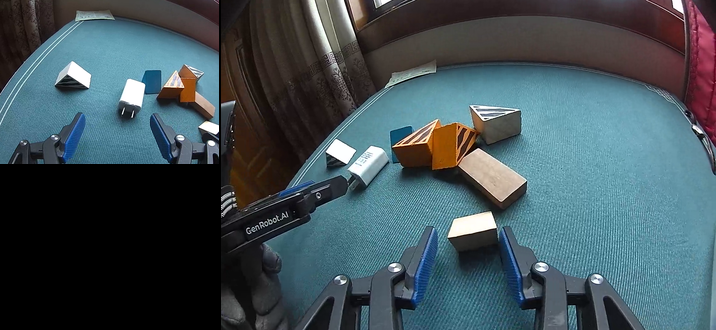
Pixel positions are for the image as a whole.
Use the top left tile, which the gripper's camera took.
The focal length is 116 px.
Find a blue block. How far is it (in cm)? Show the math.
Position in the image: (152, 81)
Endpoints: (151, 70), (151, 94)
Span in pixels = 94 - 70 = 24 px
True span ~ 4.0 cm
Distance from the camera = focal length * true span / span in pixels = 116 * 4.0 / 24 = 19.3 cm
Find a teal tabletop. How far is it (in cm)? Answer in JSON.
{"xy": [116, 47], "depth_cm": 26.4}
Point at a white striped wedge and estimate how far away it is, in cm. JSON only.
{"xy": [73, 76], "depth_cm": 16.0}
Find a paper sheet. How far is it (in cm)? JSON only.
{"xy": [94, 15], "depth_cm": 38.5}
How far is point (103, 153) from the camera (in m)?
0.119
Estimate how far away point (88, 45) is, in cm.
25.5
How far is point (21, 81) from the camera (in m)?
0.164
